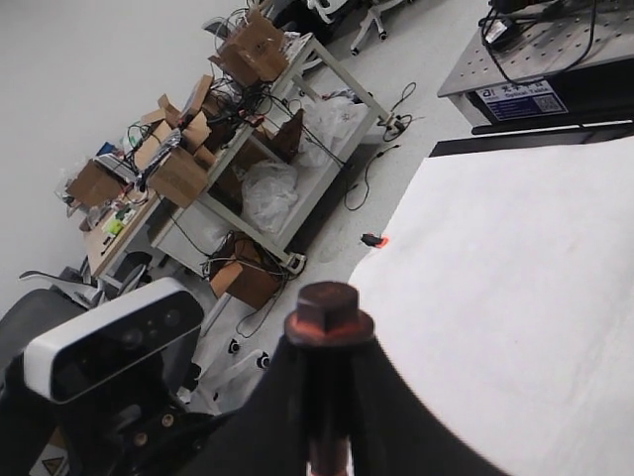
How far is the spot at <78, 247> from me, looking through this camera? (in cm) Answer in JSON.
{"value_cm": 337.6}
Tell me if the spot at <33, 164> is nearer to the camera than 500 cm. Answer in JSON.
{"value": true}
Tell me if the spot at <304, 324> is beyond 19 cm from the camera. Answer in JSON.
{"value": false}
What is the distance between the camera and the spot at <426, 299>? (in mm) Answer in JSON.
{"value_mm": 593}
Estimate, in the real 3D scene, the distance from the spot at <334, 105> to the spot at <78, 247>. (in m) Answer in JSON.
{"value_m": 2.065}
